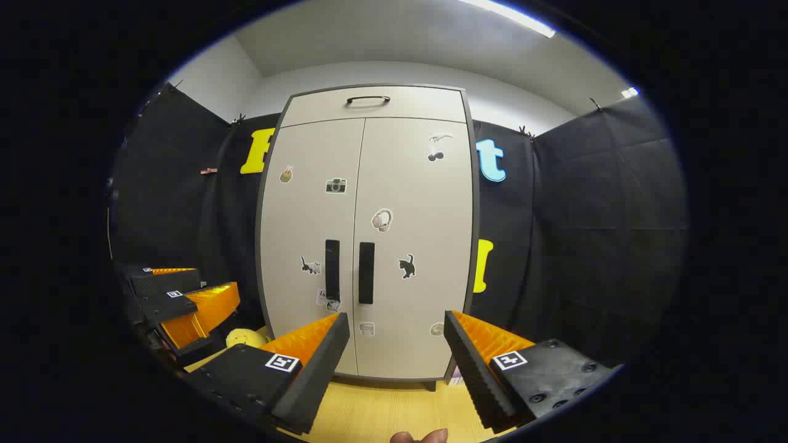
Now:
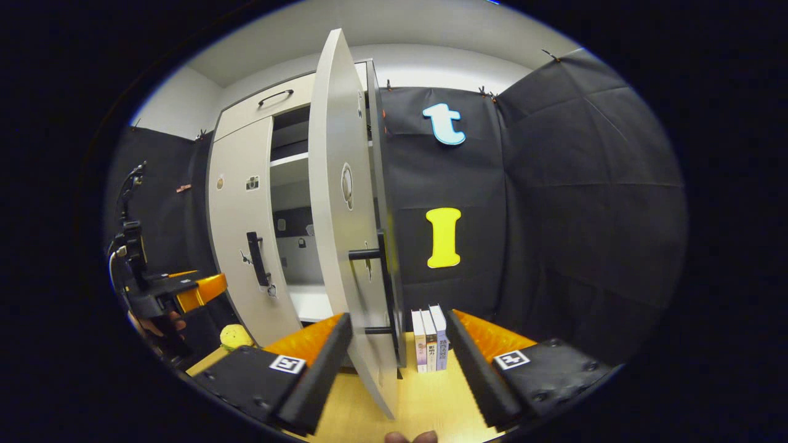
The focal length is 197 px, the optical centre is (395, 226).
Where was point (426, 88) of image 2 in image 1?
[476, 121]
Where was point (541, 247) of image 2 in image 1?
[556, 280]
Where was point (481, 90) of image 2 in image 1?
[522, 129]
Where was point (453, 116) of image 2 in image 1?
[497, 153]
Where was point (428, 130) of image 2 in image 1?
[476, 164]
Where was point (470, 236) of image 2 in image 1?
[496, 267]
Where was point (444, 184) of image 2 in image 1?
[482, 216]
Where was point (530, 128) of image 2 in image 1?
[561, 174]
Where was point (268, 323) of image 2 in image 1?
hidden
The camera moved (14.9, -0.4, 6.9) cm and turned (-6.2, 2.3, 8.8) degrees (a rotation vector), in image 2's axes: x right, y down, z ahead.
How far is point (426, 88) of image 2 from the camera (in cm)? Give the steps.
Match in image 1: (476, 121)
Lens distortion: too large to triangulate
Estimated depth ≈ 78.3 cm
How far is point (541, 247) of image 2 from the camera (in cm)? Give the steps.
Match in image 1: (556, 280)
Lens distortion: too large to triangulate
Estimated depth ≈ 62.5 cm
